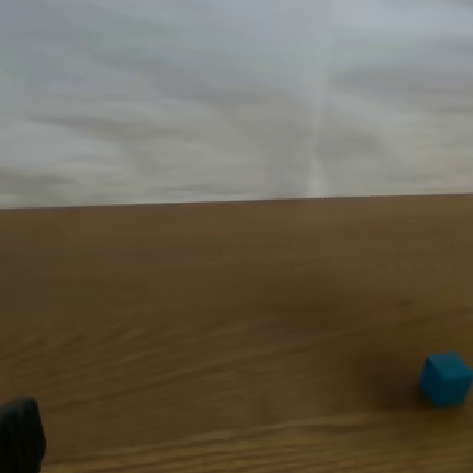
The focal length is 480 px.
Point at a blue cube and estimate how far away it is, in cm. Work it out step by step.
Position in the image: (447, 376)
Opposite edges: (447, 353), (447, 406)
Span in the image = 406 - 353 = 53 px
Actual span ~ 3.8 cm
Distance = focal length * actual span / span in the image = 480 * 3.8 / 53 = 34.4 cm
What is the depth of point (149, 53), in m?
0.537
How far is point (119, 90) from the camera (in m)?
0.549
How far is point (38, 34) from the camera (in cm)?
49.9
